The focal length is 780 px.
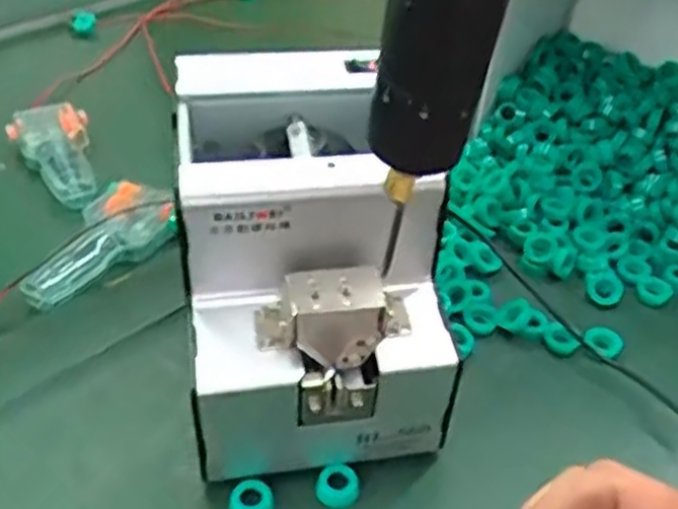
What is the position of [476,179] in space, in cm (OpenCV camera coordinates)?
(10.3, -5.6, 58.1)

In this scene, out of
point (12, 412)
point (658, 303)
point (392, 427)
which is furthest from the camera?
point (658, 303)

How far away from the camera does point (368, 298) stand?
36.4 centimetres

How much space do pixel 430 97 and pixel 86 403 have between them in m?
0.290

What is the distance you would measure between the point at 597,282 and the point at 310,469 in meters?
0.239

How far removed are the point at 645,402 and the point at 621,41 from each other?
33.1 cm

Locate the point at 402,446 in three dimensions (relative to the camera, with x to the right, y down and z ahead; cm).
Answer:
(3.3, 10.0, 40.4)

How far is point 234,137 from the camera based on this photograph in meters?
0.427

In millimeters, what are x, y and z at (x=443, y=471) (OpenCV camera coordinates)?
(57, 119, 423)

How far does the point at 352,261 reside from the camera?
0.395 m

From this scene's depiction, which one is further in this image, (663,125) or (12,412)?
(663,125)

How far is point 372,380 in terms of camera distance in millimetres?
368

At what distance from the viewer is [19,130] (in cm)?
62.8

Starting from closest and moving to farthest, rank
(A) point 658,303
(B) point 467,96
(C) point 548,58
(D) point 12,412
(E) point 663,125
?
(B) point 467,96, (D) point 12,412, (A) point 658,303, (E) point 663,125, (C) point 548,58

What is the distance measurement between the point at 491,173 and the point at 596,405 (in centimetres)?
20.3

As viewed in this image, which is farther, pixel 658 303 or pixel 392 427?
pixel 658 303

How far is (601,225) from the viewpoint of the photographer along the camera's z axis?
563 millimetres

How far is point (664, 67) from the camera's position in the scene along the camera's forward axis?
60.7 cm

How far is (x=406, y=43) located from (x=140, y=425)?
0.280 m

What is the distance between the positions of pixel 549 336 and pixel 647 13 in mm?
269

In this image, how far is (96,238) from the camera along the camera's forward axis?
0.524 meters

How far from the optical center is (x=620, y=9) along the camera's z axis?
59.5 cm

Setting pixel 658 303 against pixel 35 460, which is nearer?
pixel 35 460
